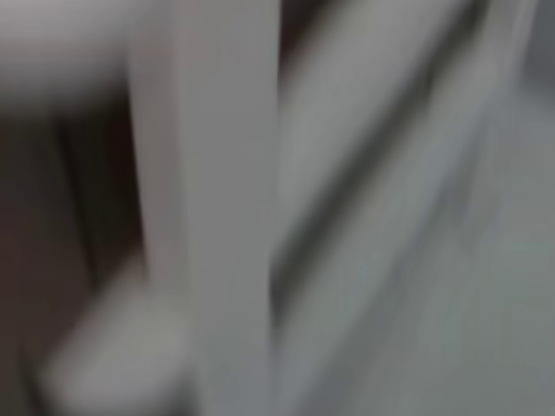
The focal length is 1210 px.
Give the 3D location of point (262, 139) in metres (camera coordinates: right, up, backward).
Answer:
(-0.003, 0.012, -0.222)

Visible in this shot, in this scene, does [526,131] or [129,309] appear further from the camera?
[526,131]

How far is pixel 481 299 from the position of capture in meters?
0.46

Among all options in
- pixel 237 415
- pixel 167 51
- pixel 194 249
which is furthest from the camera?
pixel 237 415

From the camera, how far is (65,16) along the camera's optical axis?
15.1 cm

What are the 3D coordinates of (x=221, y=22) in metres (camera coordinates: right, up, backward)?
(-0.008, 0.028, -0.185)

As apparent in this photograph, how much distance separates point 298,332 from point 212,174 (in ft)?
0.39

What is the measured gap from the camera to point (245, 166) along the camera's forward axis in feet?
0.72

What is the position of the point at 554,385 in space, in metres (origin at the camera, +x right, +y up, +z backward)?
(0.102, -0.066, -0.450)

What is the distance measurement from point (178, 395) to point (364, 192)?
0.339 ft

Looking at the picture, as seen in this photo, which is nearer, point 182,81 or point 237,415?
point 182,81

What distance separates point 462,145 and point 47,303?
20.6 cm

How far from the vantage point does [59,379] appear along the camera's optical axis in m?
0.23

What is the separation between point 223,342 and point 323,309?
8.2 centimetres

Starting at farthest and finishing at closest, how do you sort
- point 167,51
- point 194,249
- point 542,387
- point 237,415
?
point 542,387, point 237,415, point 194,249, point 167,51

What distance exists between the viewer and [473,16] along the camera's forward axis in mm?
349

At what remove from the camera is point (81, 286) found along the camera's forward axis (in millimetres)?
223

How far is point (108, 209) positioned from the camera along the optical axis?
0.698 ft

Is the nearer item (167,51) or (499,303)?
(167,51)

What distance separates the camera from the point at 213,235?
22.5 cm

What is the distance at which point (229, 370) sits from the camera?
0.874 ft
